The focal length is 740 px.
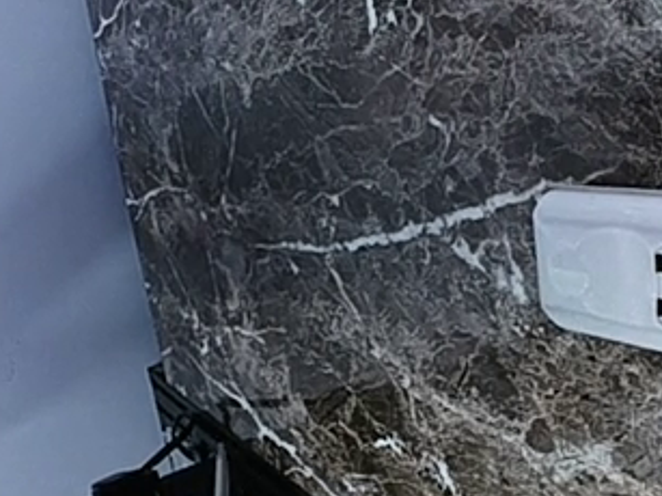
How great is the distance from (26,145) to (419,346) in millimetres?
484

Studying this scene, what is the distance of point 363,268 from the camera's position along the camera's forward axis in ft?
1.237

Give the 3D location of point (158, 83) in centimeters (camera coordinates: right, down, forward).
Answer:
(-12.9, -12.6, 54.2)

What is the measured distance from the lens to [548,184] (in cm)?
26.0

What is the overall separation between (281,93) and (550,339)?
20.2cm

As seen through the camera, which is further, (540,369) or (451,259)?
(451,259)

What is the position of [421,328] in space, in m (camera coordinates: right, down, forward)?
(0.043, 0.038, 0.348)

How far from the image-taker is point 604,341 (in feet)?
0.836

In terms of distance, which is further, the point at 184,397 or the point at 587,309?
the point at 184,397

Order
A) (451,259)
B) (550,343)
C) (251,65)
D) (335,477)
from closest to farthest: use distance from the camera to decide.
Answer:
(550,343)
(451,259)
(251,65)
(335,477)

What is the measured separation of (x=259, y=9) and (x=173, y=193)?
22.0cm

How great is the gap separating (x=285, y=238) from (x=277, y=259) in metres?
0.020

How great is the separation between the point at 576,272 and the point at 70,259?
581 millimetres

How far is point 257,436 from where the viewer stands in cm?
55.8

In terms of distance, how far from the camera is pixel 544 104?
0.250 meters

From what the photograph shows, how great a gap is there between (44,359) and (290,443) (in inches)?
12.67

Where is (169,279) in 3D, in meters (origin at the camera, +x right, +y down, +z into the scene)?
(-0.142, 0.028, 0.640)

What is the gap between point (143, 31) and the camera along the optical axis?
21.19 inches

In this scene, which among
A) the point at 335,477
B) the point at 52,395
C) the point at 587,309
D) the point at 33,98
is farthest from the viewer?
the point at 52,395

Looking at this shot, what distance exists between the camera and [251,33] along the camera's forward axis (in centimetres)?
40.4

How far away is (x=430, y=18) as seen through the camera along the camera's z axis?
0.286 meters

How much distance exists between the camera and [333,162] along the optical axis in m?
0.372

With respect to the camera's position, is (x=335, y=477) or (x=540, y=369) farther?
(x=335, y=477)
